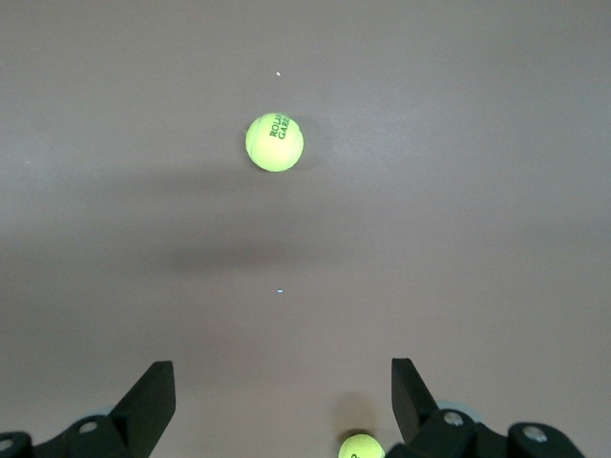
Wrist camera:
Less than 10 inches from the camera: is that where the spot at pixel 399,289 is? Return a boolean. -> false
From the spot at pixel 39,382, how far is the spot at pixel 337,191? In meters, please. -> 0.509 meters
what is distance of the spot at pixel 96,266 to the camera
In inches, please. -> 19.7 inches
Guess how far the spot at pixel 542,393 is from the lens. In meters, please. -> 0.554 meters
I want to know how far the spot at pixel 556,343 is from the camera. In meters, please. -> 0.538 meters
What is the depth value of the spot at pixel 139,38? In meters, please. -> 0.447 meters
